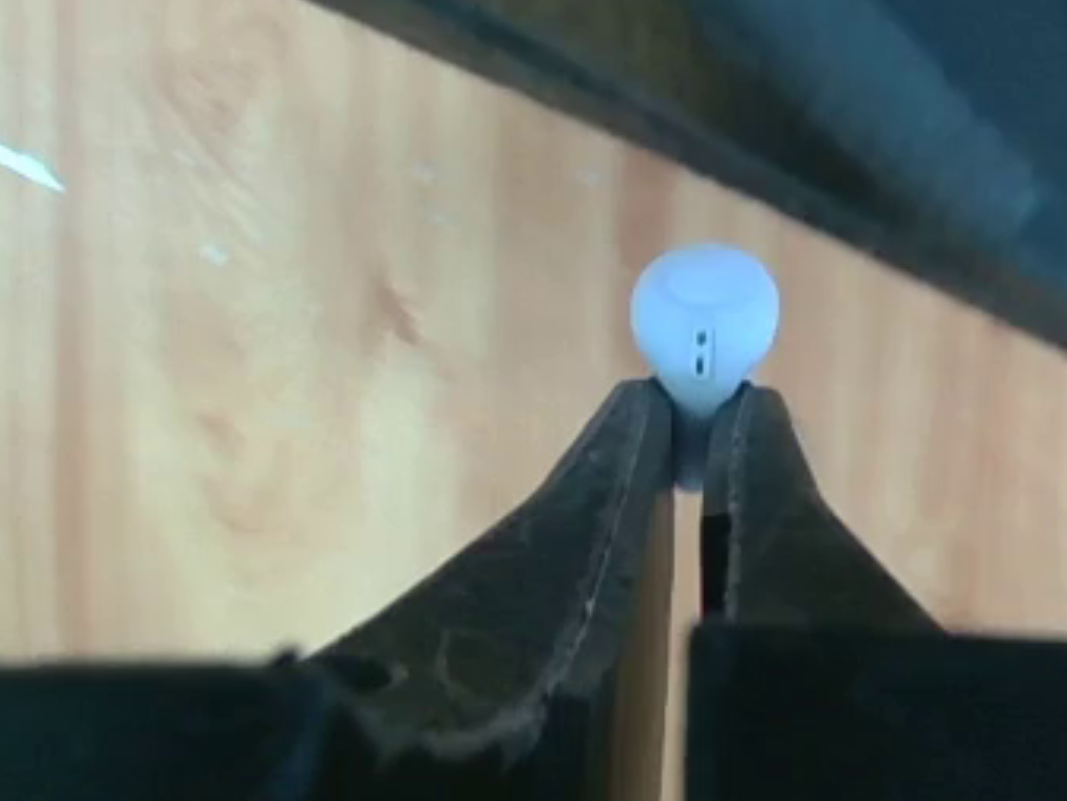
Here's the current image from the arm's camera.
How wide is the white earbud seen at (707,289), so I know how far to open the claw?
0.6 inches
How far does the white earbud seen at (707,289) lie from the point of view of this shot?
5.4 inches
